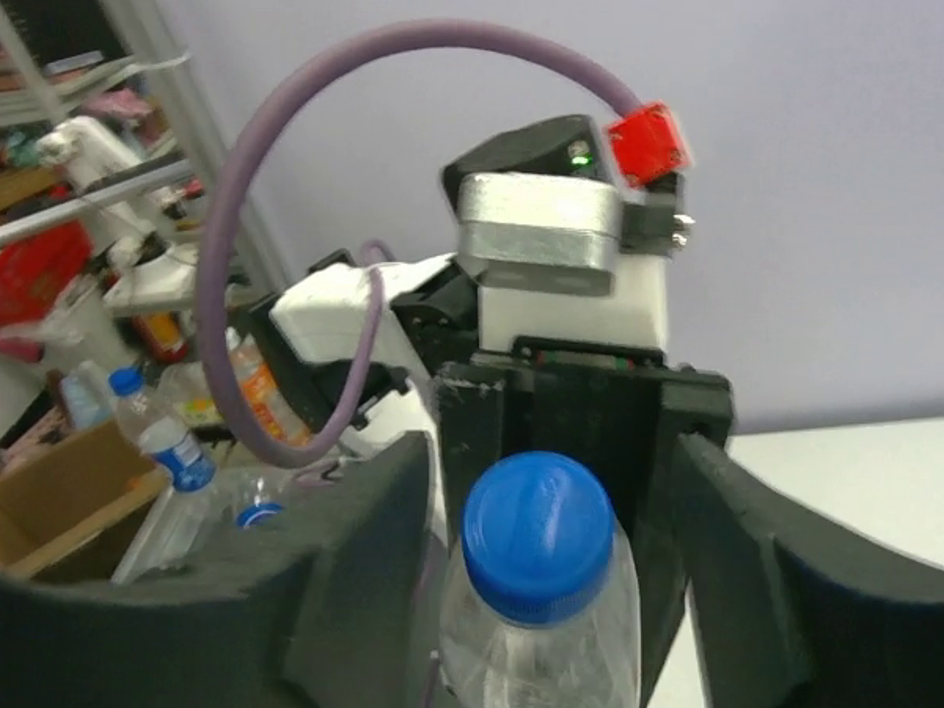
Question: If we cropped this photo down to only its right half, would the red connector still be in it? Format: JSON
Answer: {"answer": "yes"}

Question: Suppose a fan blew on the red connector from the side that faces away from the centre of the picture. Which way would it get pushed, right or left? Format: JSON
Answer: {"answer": "left"}

